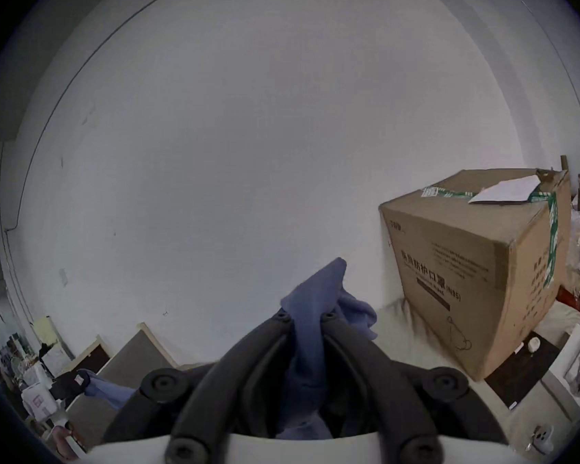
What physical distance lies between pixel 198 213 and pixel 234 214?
17.7 centimetres

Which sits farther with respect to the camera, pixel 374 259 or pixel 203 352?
pixel 203 352

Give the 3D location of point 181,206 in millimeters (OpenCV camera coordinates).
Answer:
(-503, -115, 802)

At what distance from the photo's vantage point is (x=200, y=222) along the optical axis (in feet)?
2.68

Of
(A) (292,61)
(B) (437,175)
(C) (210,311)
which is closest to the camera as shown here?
(A) (292,61)

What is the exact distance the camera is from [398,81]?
62.7 cm

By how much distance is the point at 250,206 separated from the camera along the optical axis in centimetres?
79.5

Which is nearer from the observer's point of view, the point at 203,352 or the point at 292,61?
the point at 292,61

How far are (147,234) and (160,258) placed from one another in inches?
5.76

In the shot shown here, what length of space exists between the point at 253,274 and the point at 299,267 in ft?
0.70

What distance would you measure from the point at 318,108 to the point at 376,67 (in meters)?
0.38

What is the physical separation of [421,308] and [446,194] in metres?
0.47

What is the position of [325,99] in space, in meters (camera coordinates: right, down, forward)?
(0.144, -0.553, 0.679)

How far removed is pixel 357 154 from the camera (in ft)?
2.40

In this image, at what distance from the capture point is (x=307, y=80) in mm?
659

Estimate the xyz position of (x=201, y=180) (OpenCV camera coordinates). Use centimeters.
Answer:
(-39.1, -22.1, 77.5)

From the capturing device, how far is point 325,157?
0.74 meters

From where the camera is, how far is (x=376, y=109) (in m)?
0.68

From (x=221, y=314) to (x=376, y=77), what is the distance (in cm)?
137.3

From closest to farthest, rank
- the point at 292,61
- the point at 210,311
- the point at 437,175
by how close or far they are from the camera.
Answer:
the point at 292,61, the point at 437,175, the point at 210,311

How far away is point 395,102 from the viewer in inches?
25.95

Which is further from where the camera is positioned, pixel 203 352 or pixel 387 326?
pixel 203 352

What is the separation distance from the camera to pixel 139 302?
93.2cm
